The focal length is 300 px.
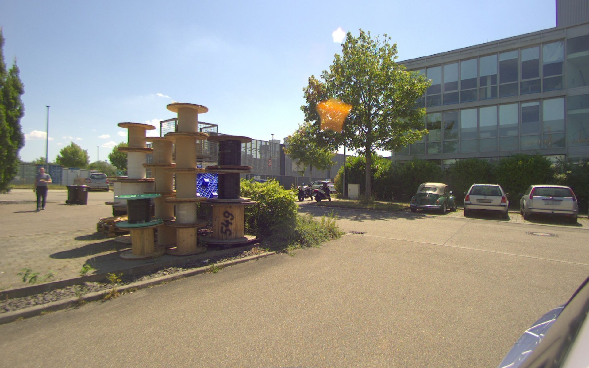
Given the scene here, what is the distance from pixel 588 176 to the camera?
614 inches

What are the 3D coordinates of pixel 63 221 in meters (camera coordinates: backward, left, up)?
(-9.54, 7.11, -1.24)

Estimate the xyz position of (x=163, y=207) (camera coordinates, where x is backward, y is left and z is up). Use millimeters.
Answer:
(-6449, 2698, -558)

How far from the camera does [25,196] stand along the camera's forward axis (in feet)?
63.5

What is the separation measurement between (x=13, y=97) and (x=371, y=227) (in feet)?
59.0

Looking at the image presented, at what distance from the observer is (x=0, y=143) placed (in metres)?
14.2

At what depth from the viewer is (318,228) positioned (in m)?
7.89

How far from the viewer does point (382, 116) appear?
1924 cm

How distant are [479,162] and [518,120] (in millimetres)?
4530

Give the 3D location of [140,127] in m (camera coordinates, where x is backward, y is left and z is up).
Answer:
(-7.03, 3.46, 1.18)

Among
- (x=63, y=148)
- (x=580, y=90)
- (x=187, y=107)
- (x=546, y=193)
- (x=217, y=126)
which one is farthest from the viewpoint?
(x=63, y=148)

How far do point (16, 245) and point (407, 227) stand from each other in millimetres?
10356

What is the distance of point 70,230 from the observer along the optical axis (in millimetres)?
8037

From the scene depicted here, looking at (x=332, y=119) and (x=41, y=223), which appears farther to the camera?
(x=332, y=119)

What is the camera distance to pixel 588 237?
8.86 metres

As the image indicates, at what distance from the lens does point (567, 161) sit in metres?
19.4

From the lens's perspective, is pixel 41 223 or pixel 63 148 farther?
pixel 63 148

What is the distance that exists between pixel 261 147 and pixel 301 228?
51716mm

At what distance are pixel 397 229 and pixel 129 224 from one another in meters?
7.57

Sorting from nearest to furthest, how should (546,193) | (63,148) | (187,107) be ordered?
(187,107)
(546,193)
(63,148)

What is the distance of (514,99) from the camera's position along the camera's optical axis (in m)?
21.0

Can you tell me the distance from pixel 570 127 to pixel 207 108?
23493mm

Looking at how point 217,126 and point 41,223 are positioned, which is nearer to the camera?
point 217,126
